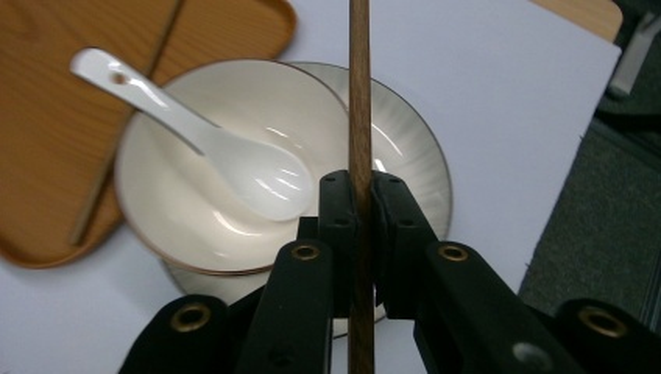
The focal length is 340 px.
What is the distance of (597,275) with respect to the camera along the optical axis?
96.4cm

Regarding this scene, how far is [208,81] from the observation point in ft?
0.594

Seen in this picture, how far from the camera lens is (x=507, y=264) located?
228 millimetres

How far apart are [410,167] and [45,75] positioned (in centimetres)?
27.6

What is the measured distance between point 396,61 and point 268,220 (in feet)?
0.587

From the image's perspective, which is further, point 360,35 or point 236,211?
point 236,211

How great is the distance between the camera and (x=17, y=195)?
21.5 centimetres

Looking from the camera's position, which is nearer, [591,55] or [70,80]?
[70,80]

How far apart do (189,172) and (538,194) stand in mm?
243

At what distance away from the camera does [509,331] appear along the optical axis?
5.1 cm

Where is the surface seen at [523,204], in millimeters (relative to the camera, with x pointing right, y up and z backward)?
(142, -12, -246)

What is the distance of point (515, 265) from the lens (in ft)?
0.748

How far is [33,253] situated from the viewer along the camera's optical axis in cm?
20.1

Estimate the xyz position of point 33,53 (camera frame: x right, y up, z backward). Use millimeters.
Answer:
(-225, 102, -256)

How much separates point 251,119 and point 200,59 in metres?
0.098

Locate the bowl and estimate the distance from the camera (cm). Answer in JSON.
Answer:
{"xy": [195, 187], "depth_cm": 19.4}

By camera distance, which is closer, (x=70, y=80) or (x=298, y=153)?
(x=298, y=153)

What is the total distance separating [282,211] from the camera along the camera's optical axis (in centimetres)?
19.8
